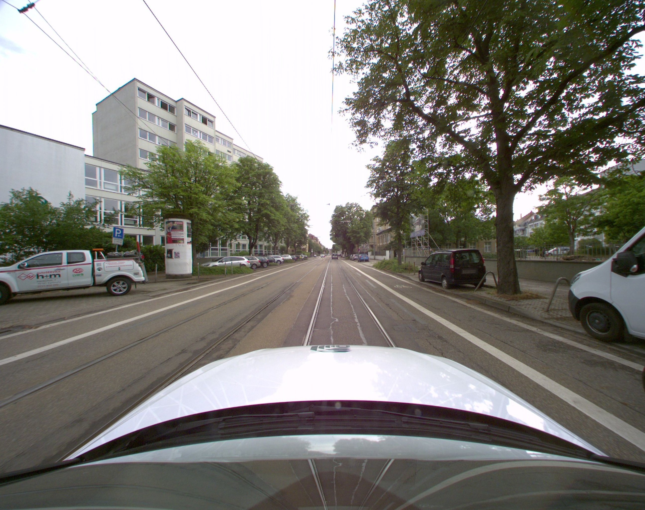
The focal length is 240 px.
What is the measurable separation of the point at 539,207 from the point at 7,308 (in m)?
55.7

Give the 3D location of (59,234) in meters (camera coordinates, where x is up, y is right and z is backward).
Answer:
(0.96, -13.41, -12.11)

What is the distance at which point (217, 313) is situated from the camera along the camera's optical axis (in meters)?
6.42

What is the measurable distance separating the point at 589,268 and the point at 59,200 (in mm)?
34225

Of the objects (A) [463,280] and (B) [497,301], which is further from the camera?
(A) [463,280]

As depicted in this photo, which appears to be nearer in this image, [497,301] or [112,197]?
[497,301]

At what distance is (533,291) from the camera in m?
8.11

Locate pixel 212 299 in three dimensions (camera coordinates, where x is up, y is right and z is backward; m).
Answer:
(-1.64, -4.13, -8.71)

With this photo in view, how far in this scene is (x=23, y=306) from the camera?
25.4 feet

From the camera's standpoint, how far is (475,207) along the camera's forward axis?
35.0 feet

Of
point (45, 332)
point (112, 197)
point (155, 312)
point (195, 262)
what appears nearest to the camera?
point (45, 332)

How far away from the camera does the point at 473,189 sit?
34.7 feet

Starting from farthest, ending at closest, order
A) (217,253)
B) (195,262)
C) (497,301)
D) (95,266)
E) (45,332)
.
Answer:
(217,253) → (195,262) → (95,266) → (497,301) → (45,332)

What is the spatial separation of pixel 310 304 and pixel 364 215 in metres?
62.6

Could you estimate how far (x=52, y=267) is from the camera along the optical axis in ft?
28.1

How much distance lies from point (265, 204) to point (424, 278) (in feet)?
68.4

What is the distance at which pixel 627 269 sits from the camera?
3.98m

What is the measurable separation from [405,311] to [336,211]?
205 ft

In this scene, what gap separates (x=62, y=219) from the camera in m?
12.0

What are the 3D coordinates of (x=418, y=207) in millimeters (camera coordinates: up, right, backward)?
(3540, 7191, -18979)

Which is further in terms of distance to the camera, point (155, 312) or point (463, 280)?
point (463, 280)

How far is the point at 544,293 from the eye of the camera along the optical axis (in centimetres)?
814

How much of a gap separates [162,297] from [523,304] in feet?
40.5
